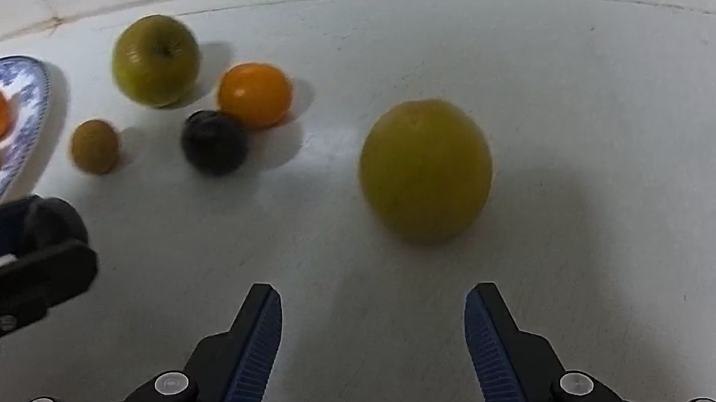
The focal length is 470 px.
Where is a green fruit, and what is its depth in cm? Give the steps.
Location: (426, 159)
Opposite edges: (377, 121), (474, 218)
Size in the image = sqrt((474 - 377)^2 + (218 - 121)^2) = 137 px
Real size ≈ 4.7 cm
Depth = focal length * real size / size in the image = 470 * 4.7 / 137 = 16.1 cm
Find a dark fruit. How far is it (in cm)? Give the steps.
Location: (212, 138)
Opposite edges: (215, 111), (215, 175)
Size in the image = 175 - 111 = 64 px
Real size ≈ 2.8 cm
Depth = focal length * real size / size in the image = 470 * 2.8 / 64 = 20.6 cm
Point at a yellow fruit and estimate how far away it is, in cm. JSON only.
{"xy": [94, 142], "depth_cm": 19.4}
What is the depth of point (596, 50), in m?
0.25
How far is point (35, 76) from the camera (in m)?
0.26
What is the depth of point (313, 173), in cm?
20.0
